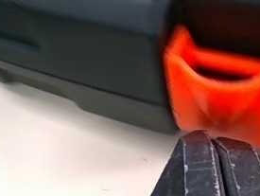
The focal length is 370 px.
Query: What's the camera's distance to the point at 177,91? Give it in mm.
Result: 93
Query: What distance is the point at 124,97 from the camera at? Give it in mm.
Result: 110
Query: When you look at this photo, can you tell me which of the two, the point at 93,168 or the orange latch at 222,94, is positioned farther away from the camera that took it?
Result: point at 93,168
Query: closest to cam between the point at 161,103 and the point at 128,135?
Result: point at 161,103
